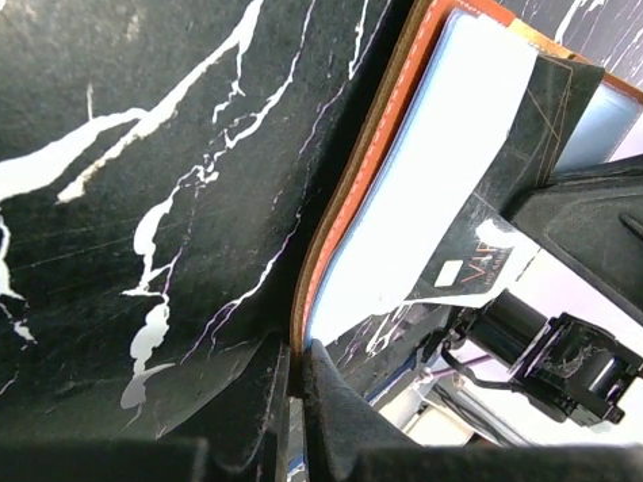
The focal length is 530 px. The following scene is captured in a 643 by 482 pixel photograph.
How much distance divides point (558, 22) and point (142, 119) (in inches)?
6.71

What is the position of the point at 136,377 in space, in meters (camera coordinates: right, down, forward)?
(-0.037, 0.027, 0.102)

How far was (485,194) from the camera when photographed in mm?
169

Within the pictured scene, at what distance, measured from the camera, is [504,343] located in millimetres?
500

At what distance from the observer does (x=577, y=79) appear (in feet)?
0.532

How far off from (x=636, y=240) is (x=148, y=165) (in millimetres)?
168

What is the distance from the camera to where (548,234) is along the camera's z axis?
7.06 inches

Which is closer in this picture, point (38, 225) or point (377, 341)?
point (38, 225)

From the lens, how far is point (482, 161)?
156 millimetres

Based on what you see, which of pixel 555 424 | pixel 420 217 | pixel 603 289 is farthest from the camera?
pixel 555 424

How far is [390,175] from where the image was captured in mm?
126

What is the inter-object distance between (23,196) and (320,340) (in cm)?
8.7

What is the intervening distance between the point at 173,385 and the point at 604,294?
0.150 m

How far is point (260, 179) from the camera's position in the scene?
97mm

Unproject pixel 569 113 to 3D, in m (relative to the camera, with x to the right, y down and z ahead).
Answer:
(0.077, -0.040, 0.170)

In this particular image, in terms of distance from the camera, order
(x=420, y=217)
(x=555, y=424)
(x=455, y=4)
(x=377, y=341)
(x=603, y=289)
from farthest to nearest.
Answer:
1. (x=555, y=424)
2. (x=377, y=341)
3. (x=603, y=289)
4. (x=420, y=217)
5. (x=455, y=4)

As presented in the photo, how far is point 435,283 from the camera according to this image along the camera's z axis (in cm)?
19.1

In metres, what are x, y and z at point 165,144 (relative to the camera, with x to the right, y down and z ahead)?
(-0.021, -0.013, 0.073)

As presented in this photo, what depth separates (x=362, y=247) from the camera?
136 mm

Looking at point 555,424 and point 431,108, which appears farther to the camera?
point 555,424

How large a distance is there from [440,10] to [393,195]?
4.3 cm

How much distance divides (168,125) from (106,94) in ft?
0.037

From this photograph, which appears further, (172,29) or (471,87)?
(471,87)
